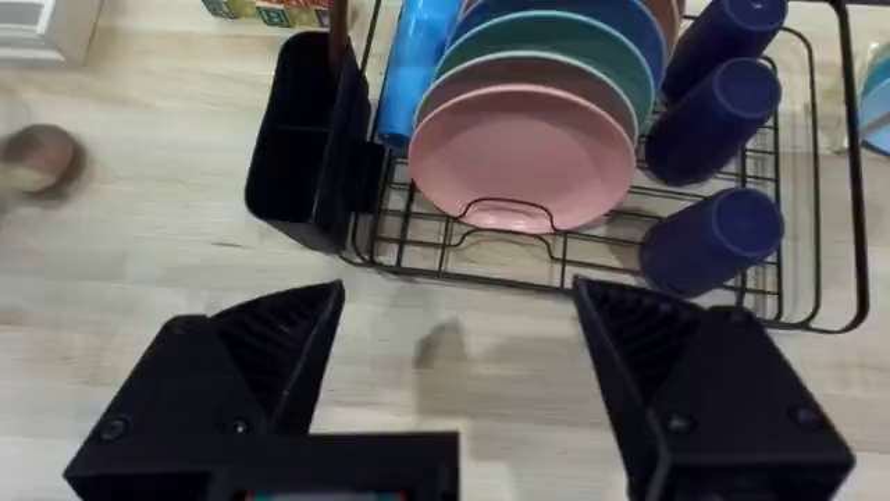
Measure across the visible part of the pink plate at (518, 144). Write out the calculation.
Physical size ≈ 17.0 cm
Edges: (411, 145), (633, 170)
Size in pixels = √((633 - 411)² + (170 - 145)²) = 223 px
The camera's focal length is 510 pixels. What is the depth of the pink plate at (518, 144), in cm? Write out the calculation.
Distance = focal length × physical size / size in pixels = 510 × 17.0 / 223 = 38.9 cm
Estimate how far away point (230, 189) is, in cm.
49.4
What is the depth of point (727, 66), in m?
0.383
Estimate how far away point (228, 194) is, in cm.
49.2
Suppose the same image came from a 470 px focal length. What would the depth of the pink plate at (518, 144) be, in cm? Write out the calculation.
Distance = focal length × physical size / size in pixels = 470 × 17.0 / 223 = 35.8 cm
